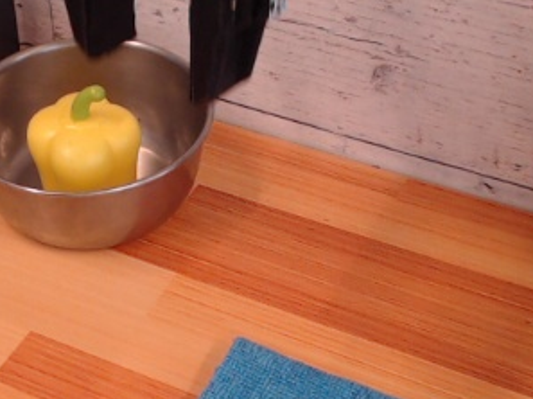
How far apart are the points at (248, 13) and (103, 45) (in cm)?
7.8
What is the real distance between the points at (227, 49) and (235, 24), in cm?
0.9
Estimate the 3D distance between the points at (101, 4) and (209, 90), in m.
0.062
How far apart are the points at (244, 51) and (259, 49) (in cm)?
0.6
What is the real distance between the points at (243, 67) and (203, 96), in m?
0.022
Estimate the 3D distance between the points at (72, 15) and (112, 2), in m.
0.016
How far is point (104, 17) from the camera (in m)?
0.420
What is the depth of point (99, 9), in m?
0.416
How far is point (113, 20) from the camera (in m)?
0.425
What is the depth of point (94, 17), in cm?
41.5
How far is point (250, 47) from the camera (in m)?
0.396
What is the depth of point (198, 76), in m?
0.388
